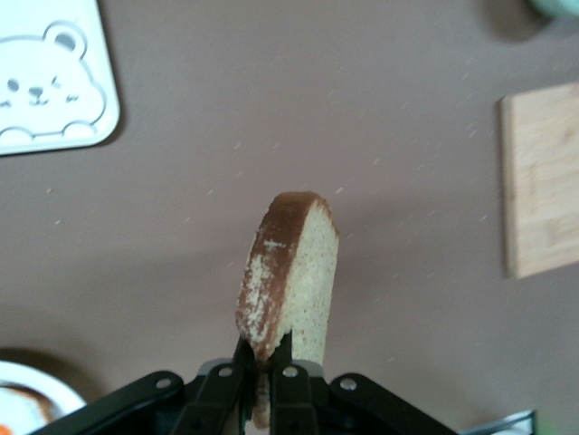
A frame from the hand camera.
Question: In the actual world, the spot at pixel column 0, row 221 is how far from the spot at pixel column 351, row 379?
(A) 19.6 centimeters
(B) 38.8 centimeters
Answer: B

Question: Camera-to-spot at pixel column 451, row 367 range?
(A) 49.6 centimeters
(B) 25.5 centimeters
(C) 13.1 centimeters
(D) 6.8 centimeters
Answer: A

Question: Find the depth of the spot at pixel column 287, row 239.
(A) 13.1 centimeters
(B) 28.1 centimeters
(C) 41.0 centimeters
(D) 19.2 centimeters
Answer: A

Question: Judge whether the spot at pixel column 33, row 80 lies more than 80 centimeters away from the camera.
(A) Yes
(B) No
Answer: B

